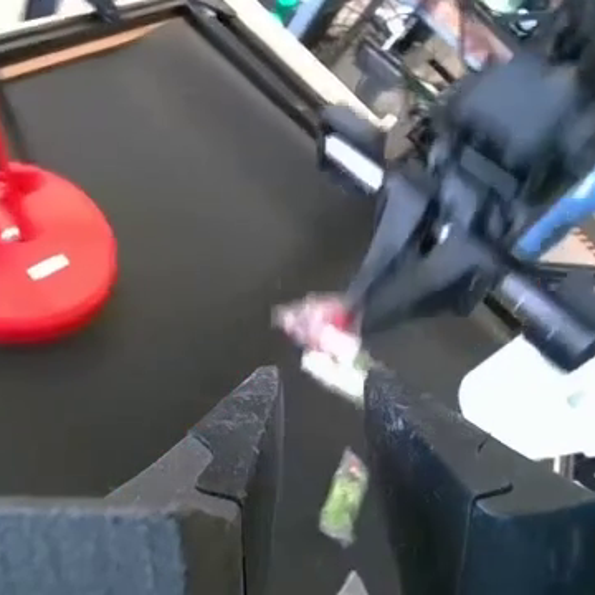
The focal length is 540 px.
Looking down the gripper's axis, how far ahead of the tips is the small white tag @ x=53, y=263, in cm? 27.6
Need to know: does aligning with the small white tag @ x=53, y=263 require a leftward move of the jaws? Yes
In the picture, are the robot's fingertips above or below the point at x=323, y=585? Above
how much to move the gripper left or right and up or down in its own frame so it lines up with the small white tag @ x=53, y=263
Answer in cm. 17.5 to the left; 5.1 down
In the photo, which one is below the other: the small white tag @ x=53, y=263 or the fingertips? The fingertips
